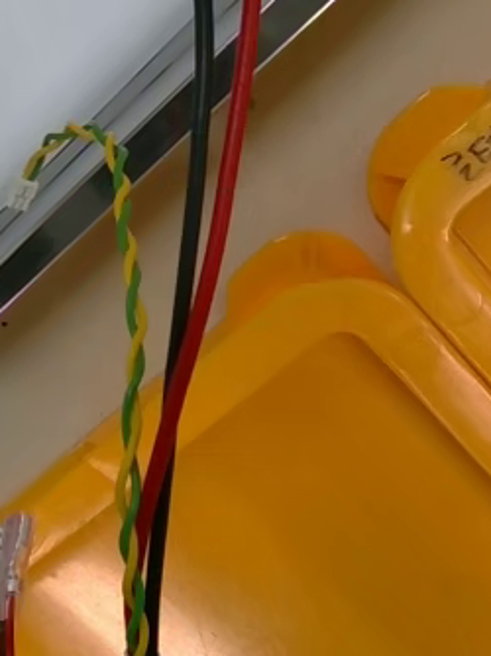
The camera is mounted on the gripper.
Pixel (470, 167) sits 18 centimetres from the camera.
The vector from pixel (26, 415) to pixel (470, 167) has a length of 18 centimetres.
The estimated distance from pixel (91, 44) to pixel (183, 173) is 5 centimetres.
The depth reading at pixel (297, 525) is 30 centimetres.
